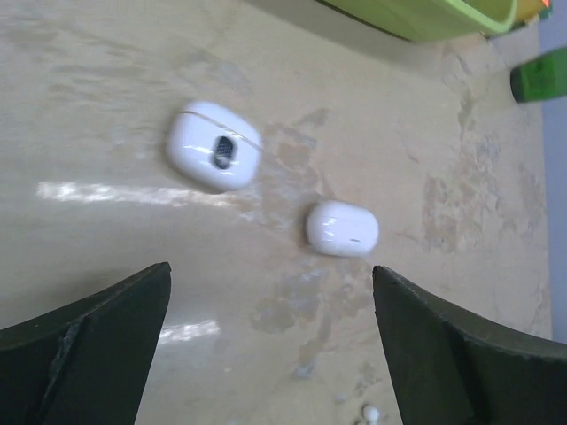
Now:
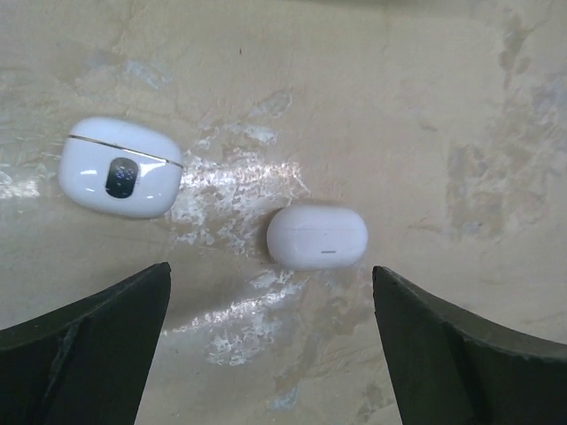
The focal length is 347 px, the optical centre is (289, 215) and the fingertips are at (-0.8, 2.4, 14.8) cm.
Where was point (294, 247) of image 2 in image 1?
[330, 232]
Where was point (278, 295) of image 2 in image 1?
[308, 275]
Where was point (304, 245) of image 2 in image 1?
[338, 232]
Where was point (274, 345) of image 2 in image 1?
[301, 319]
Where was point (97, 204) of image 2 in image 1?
[196, 172]
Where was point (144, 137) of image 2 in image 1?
[240, 124]
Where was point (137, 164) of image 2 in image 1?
[237, 143]
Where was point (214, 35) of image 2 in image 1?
[281, 57]
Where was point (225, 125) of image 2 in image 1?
[282, 128]
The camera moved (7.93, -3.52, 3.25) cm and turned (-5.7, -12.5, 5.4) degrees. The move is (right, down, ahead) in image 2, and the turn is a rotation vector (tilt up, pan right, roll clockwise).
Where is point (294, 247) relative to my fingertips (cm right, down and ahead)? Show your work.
In image 1: (330, 232)
Lens distortion: small
With the camera's turn undone = (330, 232) rotated by (5.7, 12.5, -5.4) degrees = (410, 189)
Parallax in x = 410 - 294 = 116 px
Pixels from centre = 410 - 289 = 121 px
Depth = (focal length * move right - pixels from centre * move ahead) / parallax = (347 * 7.93 - 121 * 3.25) / 116 = (2751.71 - 393.25) / 116 = 2358.46 / 116 = 20.3 cm
Right of the camera = (x - centre x) * depth / focal length = (294 - 289) * 20.3 / 347 = 0.3 cm
Down from the camera = (y - centre y) * depth / focal length = (247 - 215) * 20.3 / 347 = 1.9 cm
Offset = (right, down, depth) - fingertips = (0.3, 1.9, 20.3) - (-0.8, 2.4, 14.8) = (1.1, -0.5, 5.5) cm
Between the fingers? no
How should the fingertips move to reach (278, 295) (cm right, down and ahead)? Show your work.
In image 1: (308, 275)
Lens distortion: small
With the camera's turn undone = (308, 275) rotated by (5.7, 12.5, -5.4) degrees = (390, 236)
Parallax in x = 390 - 278 = 112 px
Pixels from centre = 390 - 289 = 101 px
Depth = (focal length * move right - pixels from centre * move ahead) / parallax = (347 * 7.93 - 101 * 3.25) / 112 = (2751.71 - 328.25) / 112 = 2423.46 / 112 = 21.6 cm
Right of the camera = (x - centre x) * depth / focal length = (278 - 289) * 21.6 / 347 = -0.7 cm
Down from the camera = (y - centre y) * depth / focal length = (295 - 215) * 21.6 / 347 = 5.0 cm
Offset = (right, down, depth) - fingertips = (-0.7, 5.0, 21.6) - (-0.8, 2.4, 14.8) = (0.1, 2.6, 6.8) cm
Between the fingers? no
